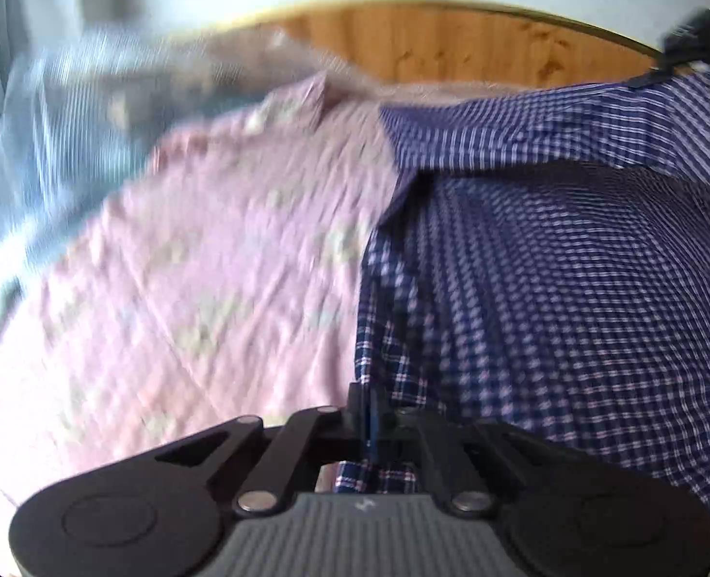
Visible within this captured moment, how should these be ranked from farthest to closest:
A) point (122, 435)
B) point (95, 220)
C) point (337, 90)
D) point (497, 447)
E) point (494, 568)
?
1. point (337, 90)
2. point (95, 220)
3. point (122, 435)
4. point (497, 447)
5. point (494, 568)

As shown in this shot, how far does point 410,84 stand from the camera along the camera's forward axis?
0.707 meters

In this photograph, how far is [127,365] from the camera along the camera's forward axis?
265mm

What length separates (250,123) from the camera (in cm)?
62.5

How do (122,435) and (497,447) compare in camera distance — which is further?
(122,435)

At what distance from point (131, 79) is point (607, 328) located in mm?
910

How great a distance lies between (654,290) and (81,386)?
50.9cm

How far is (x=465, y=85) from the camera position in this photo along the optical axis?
676mm

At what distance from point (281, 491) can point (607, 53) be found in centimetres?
92.8

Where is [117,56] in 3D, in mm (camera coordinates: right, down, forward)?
(-527, -523, 542)

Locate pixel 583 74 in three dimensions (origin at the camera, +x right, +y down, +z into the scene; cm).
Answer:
(49.5, -49.0, 57.7)

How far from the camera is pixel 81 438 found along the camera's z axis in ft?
0.697

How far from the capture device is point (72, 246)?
44.5 centimetres

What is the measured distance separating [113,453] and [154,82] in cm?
74.9

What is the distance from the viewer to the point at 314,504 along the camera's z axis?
5.8 centimetres

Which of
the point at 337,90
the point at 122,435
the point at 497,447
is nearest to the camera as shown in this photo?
the point at 497,447

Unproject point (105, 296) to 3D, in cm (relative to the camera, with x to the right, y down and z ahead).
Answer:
(-28.2, 0.3, 33.8)

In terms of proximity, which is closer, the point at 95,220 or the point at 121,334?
the point at 121,334

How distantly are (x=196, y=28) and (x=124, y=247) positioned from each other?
549 mm

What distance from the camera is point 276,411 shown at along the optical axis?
22.4cm

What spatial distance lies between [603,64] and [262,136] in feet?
2.467

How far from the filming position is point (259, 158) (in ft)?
1.812

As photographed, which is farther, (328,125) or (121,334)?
(328,125)
